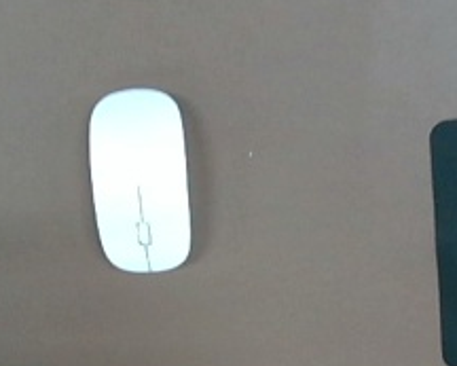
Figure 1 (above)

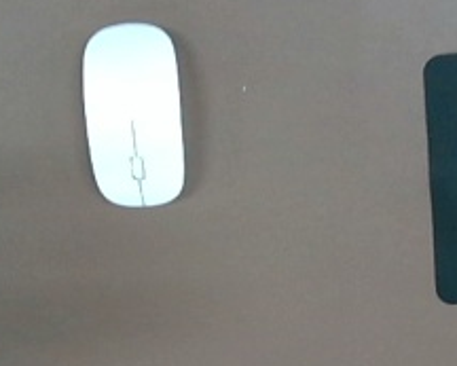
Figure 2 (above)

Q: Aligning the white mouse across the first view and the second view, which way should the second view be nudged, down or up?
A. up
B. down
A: B. down
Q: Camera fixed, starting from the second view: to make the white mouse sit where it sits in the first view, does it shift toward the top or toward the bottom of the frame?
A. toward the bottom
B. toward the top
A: A. toward the bottom
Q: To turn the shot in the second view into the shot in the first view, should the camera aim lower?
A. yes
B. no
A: B. no
